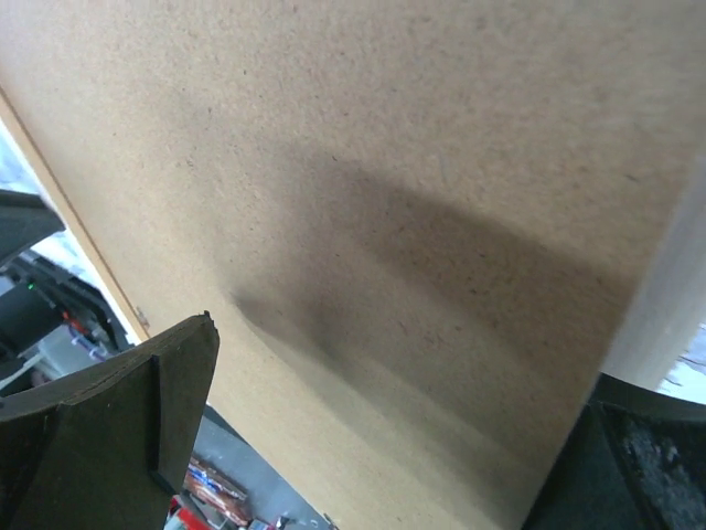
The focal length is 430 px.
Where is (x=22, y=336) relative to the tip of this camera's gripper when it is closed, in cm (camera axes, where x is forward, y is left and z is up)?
(30.3, 34.6, -5.3)

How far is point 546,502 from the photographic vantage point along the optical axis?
8.7cm

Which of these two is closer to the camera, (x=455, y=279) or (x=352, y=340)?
(x=455, y=279)

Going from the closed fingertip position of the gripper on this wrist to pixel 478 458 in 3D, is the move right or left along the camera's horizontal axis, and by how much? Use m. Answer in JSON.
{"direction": "right", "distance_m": 0.036}

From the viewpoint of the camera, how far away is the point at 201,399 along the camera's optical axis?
0.13 metres

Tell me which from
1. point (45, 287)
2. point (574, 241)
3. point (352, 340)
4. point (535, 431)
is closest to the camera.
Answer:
point (574, 241)

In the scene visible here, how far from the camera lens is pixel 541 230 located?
65 mm

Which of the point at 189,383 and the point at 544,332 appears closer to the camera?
the point at 544,332

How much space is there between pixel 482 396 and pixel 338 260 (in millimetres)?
42

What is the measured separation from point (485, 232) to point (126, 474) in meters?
0.09

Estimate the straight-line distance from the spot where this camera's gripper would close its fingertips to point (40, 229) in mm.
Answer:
244

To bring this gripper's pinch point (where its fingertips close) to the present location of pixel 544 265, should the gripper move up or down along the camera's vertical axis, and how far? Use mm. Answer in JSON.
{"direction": "up", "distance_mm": 20}

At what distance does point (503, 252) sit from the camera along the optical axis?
7.1 centimetres

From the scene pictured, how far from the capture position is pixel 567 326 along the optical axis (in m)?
0.07

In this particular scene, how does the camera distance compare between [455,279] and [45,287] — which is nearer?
[455,279]

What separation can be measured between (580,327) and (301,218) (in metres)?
0.06

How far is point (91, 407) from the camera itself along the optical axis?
3.10 inches

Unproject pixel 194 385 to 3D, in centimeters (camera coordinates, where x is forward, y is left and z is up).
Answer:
(12.8, 4.8, -3.5)

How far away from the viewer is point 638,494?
0.06 meters

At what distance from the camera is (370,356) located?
4.34 inches

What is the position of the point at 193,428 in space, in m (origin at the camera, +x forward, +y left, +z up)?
(0.127, 0.048, -0.048)

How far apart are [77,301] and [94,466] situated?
430 millimetres

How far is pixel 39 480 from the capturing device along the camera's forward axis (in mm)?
66

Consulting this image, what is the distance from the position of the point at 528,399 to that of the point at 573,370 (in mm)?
13

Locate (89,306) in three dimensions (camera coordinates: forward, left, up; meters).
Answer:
(0.437, 0.271, -0.040)

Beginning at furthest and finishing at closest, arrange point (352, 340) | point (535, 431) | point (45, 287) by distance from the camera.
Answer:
point (45, 287) → point (352, 340) → point (535, 431)
